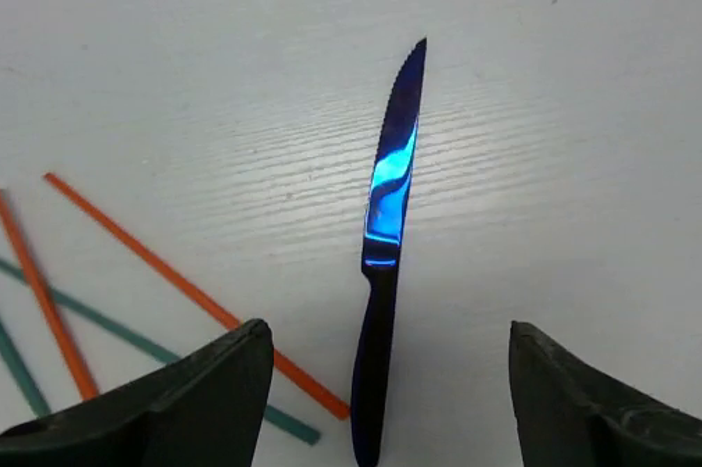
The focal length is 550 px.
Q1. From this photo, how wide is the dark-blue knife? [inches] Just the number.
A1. 0.8

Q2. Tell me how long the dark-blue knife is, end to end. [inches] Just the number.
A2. 8.0

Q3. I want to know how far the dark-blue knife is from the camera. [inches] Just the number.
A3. 10.7

